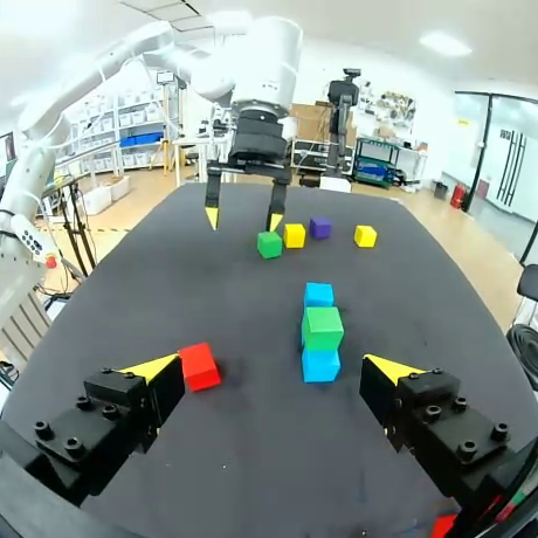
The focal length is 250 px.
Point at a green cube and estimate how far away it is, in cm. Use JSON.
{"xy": [322, 326], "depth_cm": 20.5}
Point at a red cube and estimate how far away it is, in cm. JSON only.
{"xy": [199, 367], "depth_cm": 19.2}
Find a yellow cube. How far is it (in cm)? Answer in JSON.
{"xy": [365, 234], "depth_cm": 43.1}
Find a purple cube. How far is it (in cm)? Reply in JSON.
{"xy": [318, 222], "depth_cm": 44.4}
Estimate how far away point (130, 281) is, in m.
0.32
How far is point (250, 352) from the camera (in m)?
0.25
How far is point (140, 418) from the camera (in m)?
0.06
